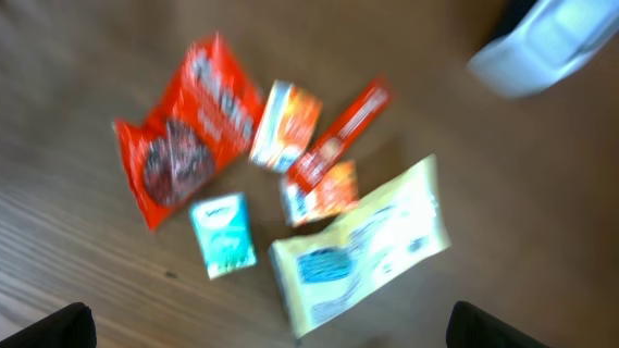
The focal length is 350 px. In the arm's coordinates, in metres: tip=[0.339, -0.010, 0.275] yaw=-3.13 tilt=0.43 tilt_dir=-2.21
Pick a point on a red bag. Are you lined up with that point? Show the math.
Red bag: pixel (195, 135)
Going straight down, the gripper lands at: (196, 197)
Gap right in the picture ≈ -0.004 m
Gap up in the picture ≈ 0.060 m
Picture right, in the arm's axes = (cos(yaw), sin(yaw)) = (cos(-3.13), sin(-3.13)) = (-1.000, -0.012)
Picture up, in the arm's axes = (-sin(yaw), cos(yaw)) = (0.012, -1.000)
Move = gap right × picture right + gap up × picture up = -0.004 × (-1.000, -0.012) + 0.060 × (0.012, -1.000) = (0.005, -0.060) m
Target = tip + move = (0.339, -0.010) + (0.005, -0.060) = (0.344, -0.070) m
Length of the move = √(0.005² + (-0.060)²) = 0.060 m
Lined up (within 0.02 m)? 0.060 ≥ 0.02, so no
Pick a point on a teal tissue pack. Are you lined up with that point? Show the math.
Teal tissue pack: pixel (219, 213)
Going straight down, the gripper lands at: (196, 197)
Gap right in the picture ≈ 0.020 m
Gap up in the picture ≈ -0.013 m
Picture right, in the arm's axes = (cos(yaw), sin(yaw)) = (cos(-3.13), sin(-3.13)) = (-1.000, -0.012)
Picture up, in the arm's axes = (-sin(yaw), cos(yaw)) = (0.012, -1.000)
Move = gap right × picture right + gap up × picture up = 0.020 × (-1.000, -0.012) + (-0.013) × (0.012, -1.000) = (-0.020, 0.013) m
Target = tip + move = (0.339, -0.010) + (-0.020, 0.013) = (0.319, 0.003) m
Length of the move = √((-0.020)² + 0.013²) = 0.024 m
Lined up (within 0.02 m)? 0.024 ≥ 0.02, so no
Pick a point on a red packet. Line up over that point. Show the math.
Red packet: pixel (308, 170)
Going straight down, the gripper lands at: (196, 197)
Gap right in the picture ≈ 0.108 m
Gap up in the picture ≈ 0.030 m
Picture right, in the arm's axes = (cos(yaw), sin(yaw)) = (cos(-3.13), sin(-3.13)) = (-1.000, -0.012)
Picture up, in the arm's axes = (-sin(yaw), cos(yaw)) = (0.012, -1.000)
Move = gap right × picture right + gap up × picture up = 0.108 × (-1.000, -0.012) + 0.030 × (0.012, -1.000) = (-0.108, -0.031) m
Target = tip + move = (0.339, -0.010) + (-0.108, -0.031) = (0.231, -0.041) m
Length of the move = √((-0.108)² + (-0.031)²) = 0.112 m
Lined up before the move (within 0.02 m)? 0.112 ≥ 0.02, so no
